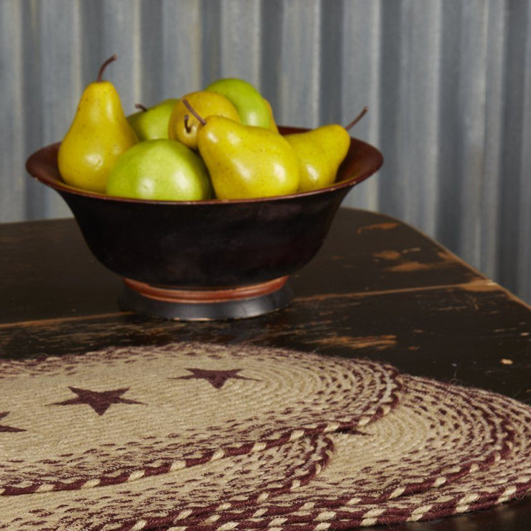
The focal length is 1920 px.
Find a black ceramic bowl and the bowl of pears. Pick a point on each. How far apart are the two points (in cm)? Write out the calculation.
Black ceramic bowl: at (207, 240), depth ≈ 155.2 cm
Bowl of pears: at (201, 197), depth ≈ 155.5 cm
Offset across the image ≈ 3.6 cm
Depth offset = 155.5 − 155.2 = 0.3 cm
Total distance = √(offset across the image² + depth offset²) = √(3.6² + 0.3²) = 3.6 cm
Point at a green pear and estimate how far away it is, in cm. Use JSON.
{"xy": [95, 136], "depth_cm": 160.6}
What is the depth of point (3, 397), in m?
1.414
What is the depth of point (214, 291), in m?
1.613
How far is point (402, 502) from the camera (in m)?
1.244
